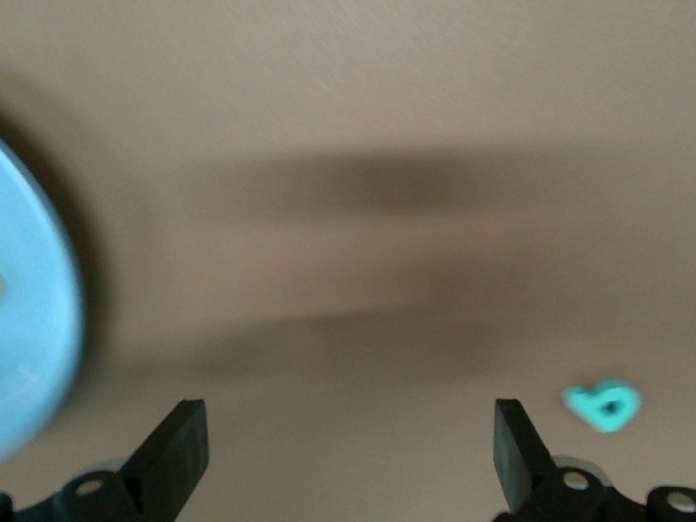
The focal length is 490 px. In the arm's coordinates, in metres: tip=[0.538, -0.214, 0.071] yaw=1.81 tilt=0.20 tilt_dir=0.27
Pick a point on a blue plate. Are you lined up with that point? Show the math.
Blue plate: at (28, 277)
Going straight down, the gripper lands at: (360, 306)
Error right in the image ≈ -0.154 m
Error up in the image ≈ 0.022 m
Image right, in the arm's axes = (cos(yaw), sin(yaw)) = (cos(1.81), sin(1.81)) = (-0.237, 0.972)
Image up, in the arm's axes = (-sin(yaw), cos(yaw)) = (-0.972, -0.237)
Move = error right × image right + error up × image up = -0.154 × (-0.237, 0.972) + 0.022 × (-0.972, -0.237) = (0.015, -0.155) m
New position = tip + move = (0.538, -0.214) + (0.015, -0.155) = (0.553, -0.369) m
Length of the move = √(0.015² + (-0.155)²) = 0.156 m
Lined up (within 0.02 m)? 0.156 ≥ 0.02, so no
